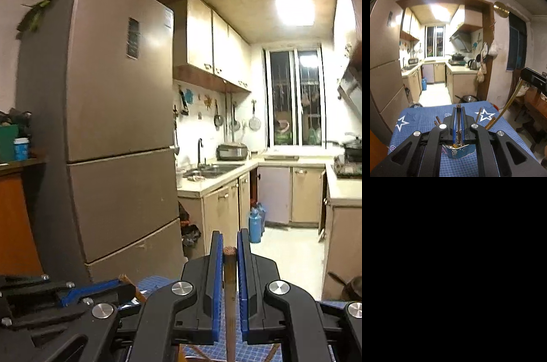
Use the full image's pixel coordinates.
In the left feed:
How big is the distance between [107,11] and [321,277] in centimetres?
222.6

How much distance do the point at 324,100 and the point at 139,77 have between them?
109.20 inches

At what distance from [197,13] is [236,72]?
0.971 m

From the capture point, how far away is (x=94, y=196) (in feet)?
2.857

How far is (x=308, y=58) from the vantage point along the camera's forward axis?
2.805 meters

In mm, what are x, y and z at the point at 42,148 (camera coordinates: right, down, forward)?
(-553, -118, 912)

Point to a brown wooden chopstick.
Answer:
[230, 304]

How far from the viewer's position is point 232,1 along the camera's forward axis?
6.131ft

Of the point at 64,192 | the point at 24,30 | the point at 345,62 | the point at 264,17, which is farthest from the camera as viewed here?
the point at 264,17

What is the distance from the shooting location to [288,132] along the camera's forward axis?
3.173 metres

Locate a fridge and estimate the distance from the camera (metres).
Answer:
(112, 144), 0.915 metres

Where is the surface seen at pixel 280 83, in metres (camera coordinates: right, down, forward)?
(1.279, -1.302, 3.068)

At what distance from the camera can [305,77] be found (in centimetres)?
289.7

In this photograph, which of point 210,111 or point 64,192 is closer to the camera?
point 64,192

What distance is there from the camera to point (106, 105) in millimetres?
876

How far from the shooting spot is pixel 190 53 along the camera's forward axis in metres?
1.748

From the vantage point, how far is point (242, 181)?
7.723 feet

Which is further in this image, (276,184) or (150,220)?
(276,184)

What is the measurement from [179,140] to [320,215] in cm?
174.3
